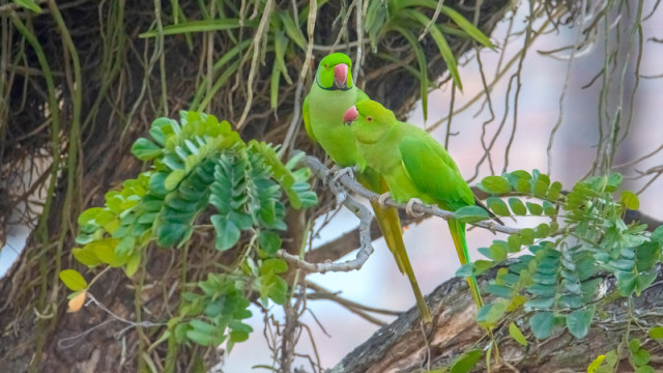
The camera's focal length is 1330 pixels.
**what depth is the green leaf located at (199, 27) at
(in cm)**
192.8

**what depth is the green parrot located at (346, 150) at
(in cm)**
188.1

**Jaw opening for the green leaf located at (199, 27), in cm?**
1.5

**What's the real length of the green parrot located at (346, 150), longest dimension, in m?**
0.390

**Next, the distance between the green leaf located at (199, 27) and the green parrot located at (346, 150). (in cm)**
28.1

